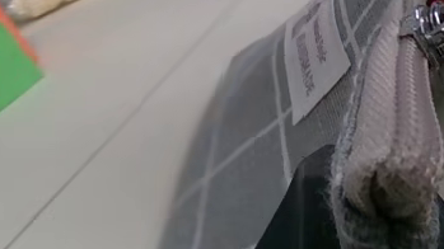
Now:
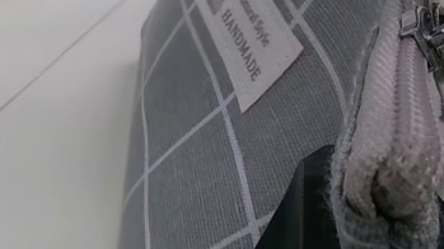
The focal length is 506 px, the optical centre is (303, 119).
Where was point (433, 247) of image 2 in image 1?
on the gripper
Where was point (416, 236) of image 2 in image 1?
on the gripper
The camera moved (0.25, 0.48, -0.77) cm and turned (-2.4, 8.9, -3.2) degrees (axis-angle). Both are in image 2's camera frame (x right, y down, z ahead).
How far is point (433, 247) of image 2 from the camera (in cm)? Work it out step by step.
Match in image 1: it moves with the camera, so can't triangulate
Depth by eye ≈ 6.3 cm
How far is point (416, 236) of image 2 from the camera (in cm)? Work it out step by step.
Match in image 1: it moves with the camera, so can't triangulate
Depth by eye ≈ 6.1 cm
